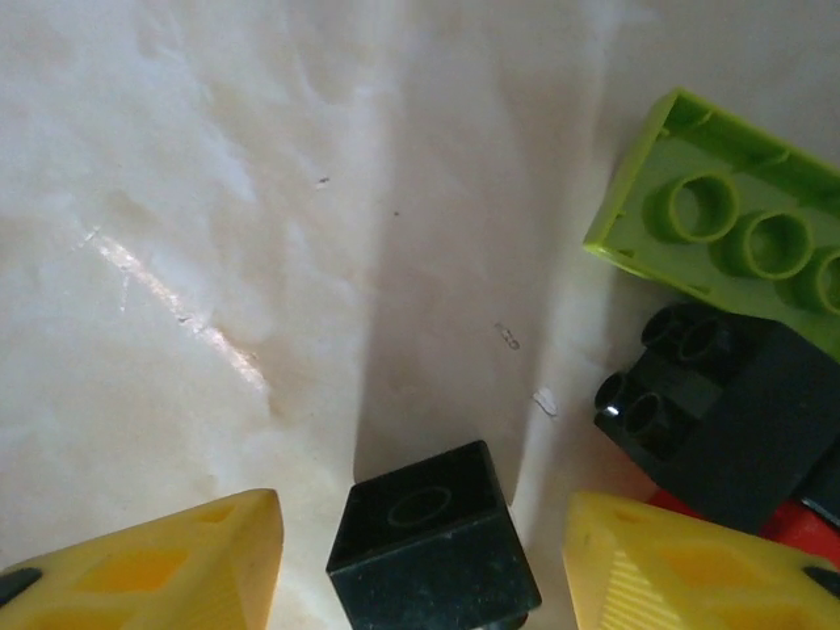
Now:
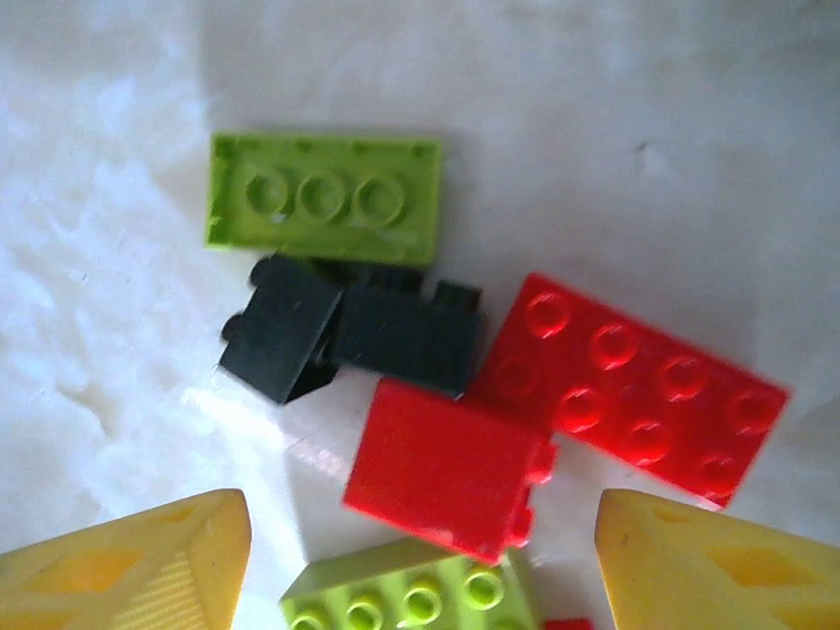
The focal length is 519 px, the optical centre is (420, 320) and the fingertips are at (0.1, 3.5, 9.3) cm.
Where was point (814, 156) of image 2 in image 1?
out of view
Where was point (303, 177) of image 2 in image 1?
[770, 208]
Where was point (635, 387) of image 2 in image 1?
out of view
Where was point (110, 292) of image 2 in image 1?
[361, 217]
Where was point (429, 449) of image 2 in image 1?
out of view
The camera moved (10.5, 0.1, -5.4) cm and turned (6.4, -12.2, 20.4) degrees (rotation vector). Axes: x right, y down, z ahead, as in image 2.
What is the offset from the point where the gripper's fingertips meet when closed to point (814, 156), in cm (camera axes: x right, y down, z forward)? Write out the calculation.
Match in image 1: out of view, so can't triangulate
Depth ≈ 12.5 cm
Right of the camera = (x − centre x) × depth ÷ focal length = (814 − 420) × 12.5 ÷ 519 = 9.5 cm
Down from the camera = (y − centre y) × depth ÷ focal length = (156 − 320) × 12.5 ÷ 519 = -3.9 cm
From the fingertips = (right, down, depth) − fingertips = (9.5, -3.9, 12.5) − (0.1, 3.5, 9.3) = (9.4, -7.4, 3.2) cm
Between the fingers? no
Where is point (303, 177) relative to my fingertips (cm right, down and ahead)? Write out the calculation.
Match in image 1: (770, 208)
Lens distortion: small
Corrected for the turn = (770, 208) rotated by (-6.4, 12.2, -20.4) degrees = (876, 101)
Disparity in x = 876 − 303 = 573 px
Pixels from centre = 876 − 420 = 456 px
Depth = (focal length × move right − pixels from centre × move ahead) ÷ disparity = (519 × 10.5 − 456 × (-5.4)) ÷ 573 = (5449.5 − (-2462.4)) ÷ 573 = 7911.9 ÷ 573 = 13.8 cm
Right of the camera = (x − centre x) × depth ÷ focal length = (303 − 420) × 13.8 ÷ 519 = -3.1 cm
Down from the camera = (y − centre y) × depth ÷ focal length = (177 − 320) × 13.8 ÷ 519 = -3.8 cm
From the fingertips = (right, down, depth) − fingertips = (-3.1, -3.8, 13.8) − (0.1, 3.5, 9.3) = (-3.2, -7.3, 4.5) cm
Between the fingers? no
